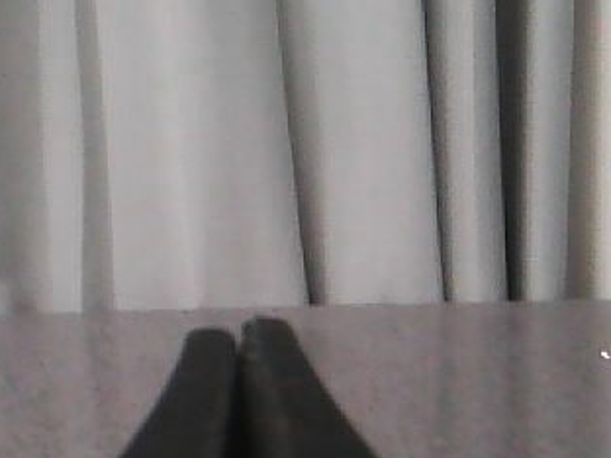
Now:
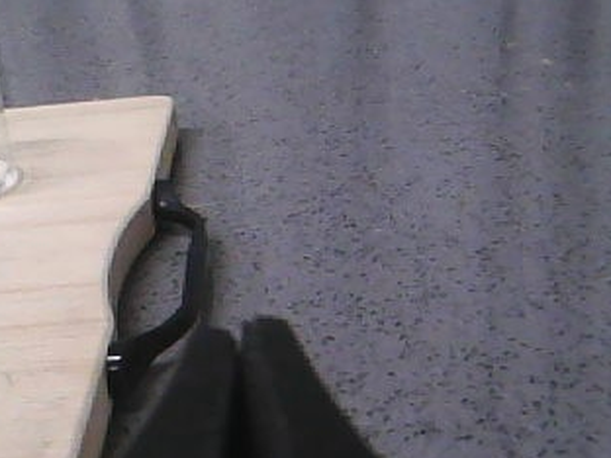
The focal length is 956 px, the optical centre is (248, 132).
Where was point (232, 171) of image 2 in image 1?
out of view
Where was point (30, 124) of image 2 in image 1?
out of view
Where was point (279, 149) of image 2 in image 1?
out of view
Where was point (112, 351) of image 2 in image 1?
out of view
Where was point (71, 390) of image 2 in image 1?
out of view
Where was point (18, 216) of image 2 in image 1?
out of view
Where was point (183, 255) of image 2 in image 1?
out of view
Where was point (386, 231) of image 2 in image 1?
out of view
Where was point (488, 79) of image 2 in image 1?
out of view
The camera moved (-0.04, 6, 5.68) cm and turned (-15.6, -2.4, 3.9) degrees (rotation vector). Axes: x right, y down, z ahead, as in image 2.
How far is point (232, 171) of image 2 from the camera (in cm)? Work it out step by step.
Same point in image 1: out of view, so can't triangulate
Depth ≈ 39.2 cm
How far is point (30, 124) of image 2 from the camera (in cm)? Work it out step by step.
Same point in image 1: out of view, so can't triangulate
Depth ≈ 41.5 cm
